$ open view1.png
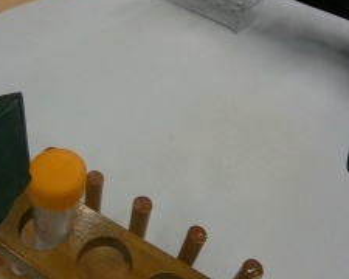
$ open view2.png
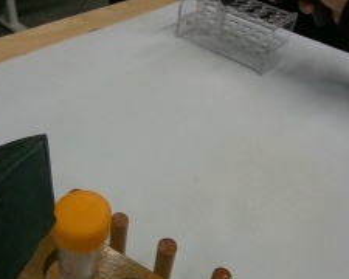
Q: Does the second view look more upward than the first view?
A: yes
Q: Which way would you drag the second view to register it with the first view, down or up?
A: up
